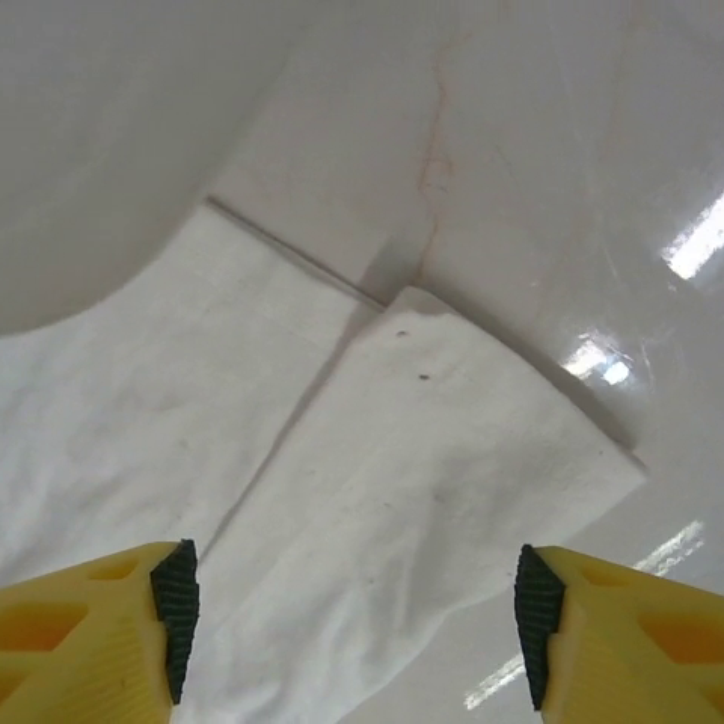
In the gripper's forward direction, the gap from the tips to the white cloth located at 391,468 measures 9.8 centimetres.
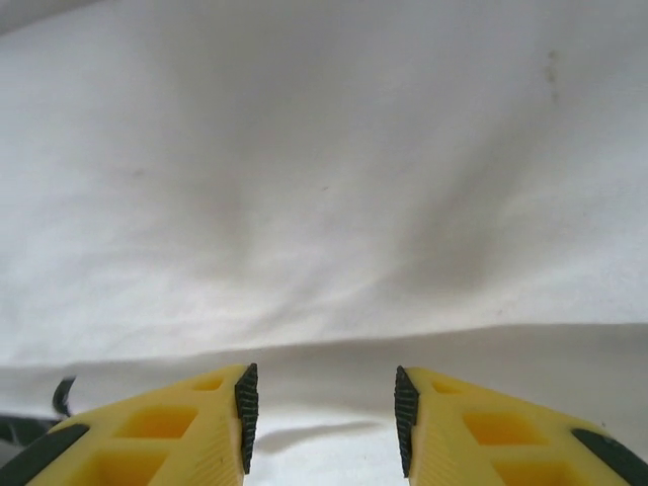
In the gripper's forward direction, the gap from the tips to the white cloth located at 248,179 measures 2.7 centimetres.
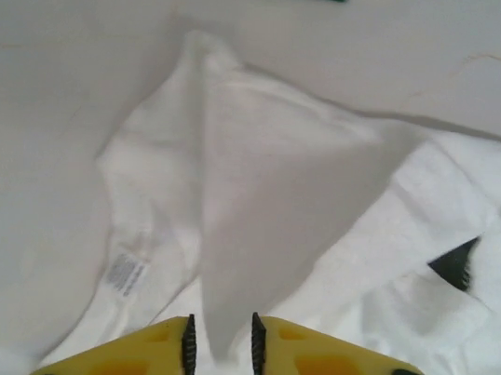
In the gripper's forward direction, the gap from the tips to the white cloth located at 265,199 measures 16.3 centimetres.
